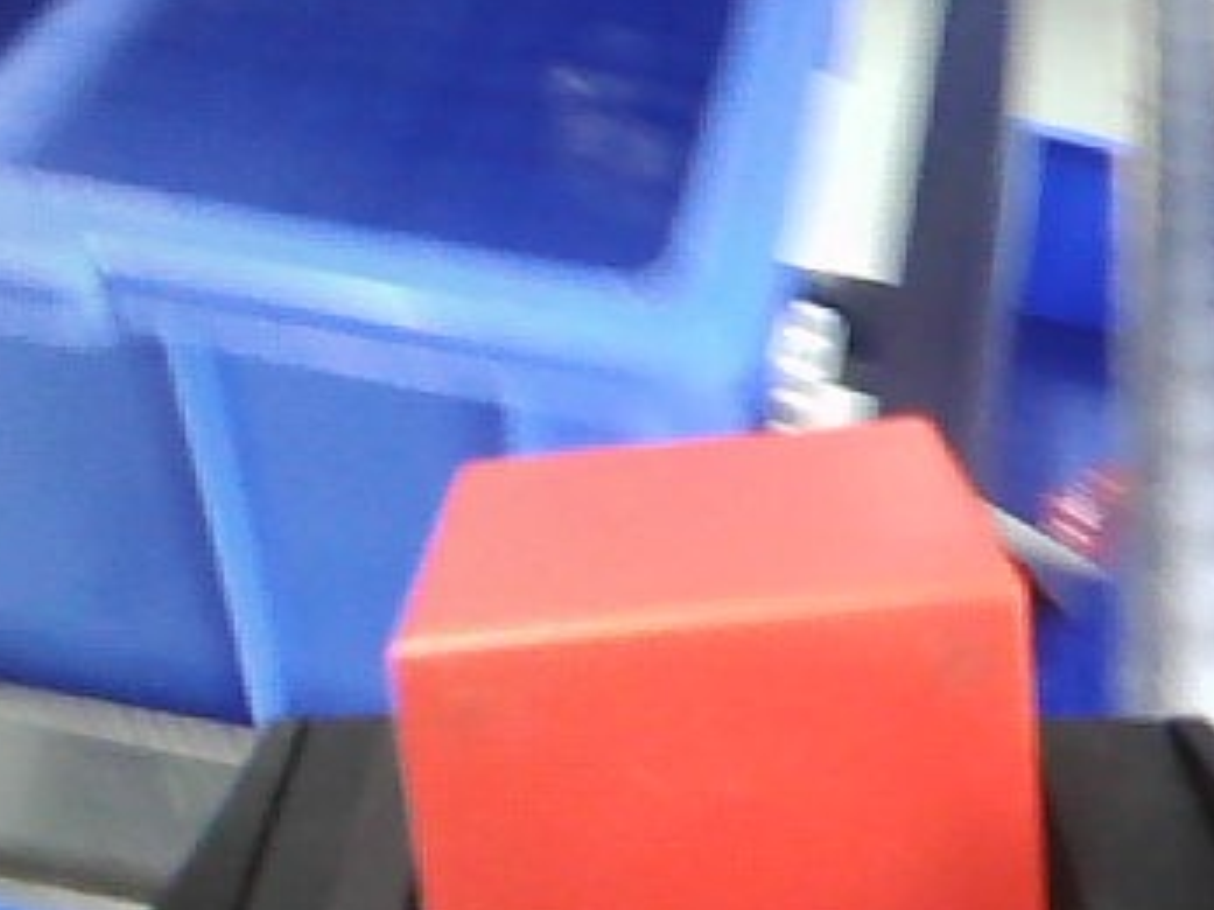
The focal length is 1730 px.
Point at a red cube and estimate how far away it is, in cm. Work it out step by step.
Location: (715, 680)
Endpoints: (417, 839), (1036, 777)
Apparent span = √((1036 − 417)² + (839 − 777)²) = 622 px
True span ≈ 3.4 cm
Depth = focal length × true span / apparent span = 1730 × 3.4 / 622 = 9.5 cm
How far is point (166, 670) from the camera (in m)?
0.42
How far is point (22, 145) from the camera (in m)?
0.60
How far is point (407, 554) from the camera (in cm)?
37.1
